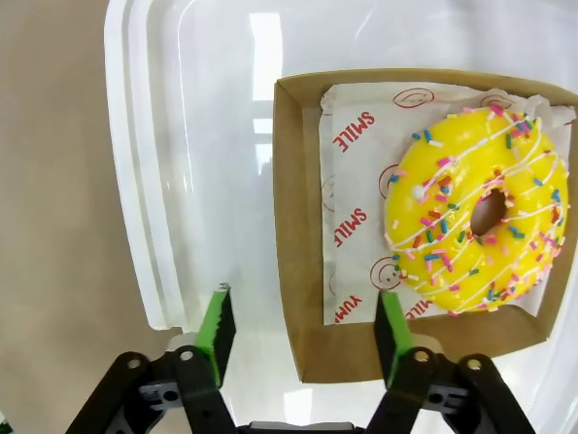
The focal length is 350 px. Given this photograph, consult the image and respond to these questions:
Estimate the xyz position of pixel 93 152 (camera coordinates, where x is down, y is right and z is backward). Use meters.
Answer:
(-0.034, -0.100, -0.159)

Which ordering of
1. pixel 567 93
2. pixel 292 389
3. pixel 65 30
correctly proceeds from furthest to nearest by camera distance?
1. pixel 292 389
2. pixel 65 30
3. pixel 567 93

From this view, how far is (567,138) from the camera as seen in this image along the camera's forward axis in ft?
0.408

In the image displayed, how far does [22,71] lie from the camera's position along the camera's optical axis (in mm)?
145

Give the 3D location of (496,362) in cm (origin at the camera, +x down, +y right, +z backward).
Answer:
(9.3, 13.5, -18.6)

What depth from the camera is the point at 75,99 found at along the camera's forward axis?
0.496ft

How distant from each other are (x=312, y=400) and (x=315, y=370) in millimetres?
55

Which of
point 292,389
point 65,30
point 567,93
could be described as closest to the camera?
point 567,93

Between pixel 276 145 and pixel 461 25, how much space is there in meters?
0.104

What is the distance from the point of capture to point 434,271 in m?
0.134

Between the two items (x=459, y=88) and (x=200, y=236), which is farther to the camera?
(x=200, y=236)

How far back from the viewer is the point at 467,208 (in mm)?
126

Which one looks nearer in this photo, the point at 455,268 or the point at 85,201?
the point at 455,268

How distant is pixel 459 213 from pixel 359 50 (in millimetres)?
79

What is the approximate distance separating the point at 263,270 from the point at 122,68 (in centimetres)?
11.2

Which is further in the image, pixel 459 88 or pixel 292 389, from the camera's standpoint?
pixel 292 389

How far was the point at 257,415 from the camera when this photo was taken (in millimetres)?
195

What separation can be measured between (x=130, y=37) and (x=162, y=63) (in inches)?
0.75

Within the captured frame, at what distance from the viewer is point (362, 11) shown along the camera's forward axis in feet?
0.423

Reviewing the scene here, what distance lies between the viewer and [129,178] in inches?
5.31

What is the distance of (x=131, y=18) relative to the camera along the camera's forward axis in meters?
0.119

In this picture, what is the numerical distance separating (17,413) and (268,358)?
0.274 metres

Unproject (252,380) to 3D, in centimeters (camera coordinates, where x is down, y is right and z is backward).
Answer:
(9.5, -2.1, -18.8)
